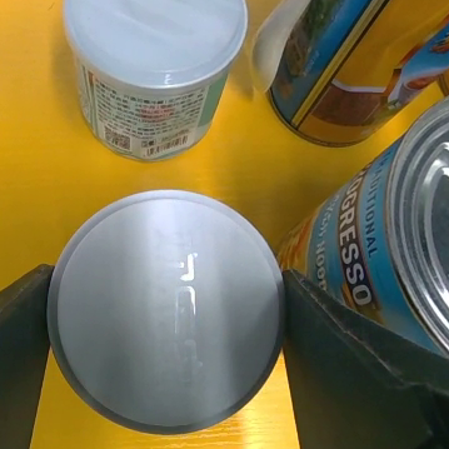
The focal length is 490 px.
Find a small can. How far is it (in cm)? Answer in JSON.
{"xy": [445, 240], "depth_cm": 11.8}
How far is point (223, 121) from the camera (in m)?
0.244
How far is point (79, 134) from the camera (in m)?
0.234
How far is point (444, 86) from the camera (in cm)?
26.1
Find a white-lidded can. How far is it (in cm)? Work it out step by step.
Position in the image: (154, 9)
Edge pixels: (77, 62), (247, 26)
Size in the image = √((247 − 77)² + (62 − 26)²) = 174 px
Real size ≈ 6.4 cm
Distance = focal length × real size / size in the image = 490 × 6.4 / 174 = 18.0 cm
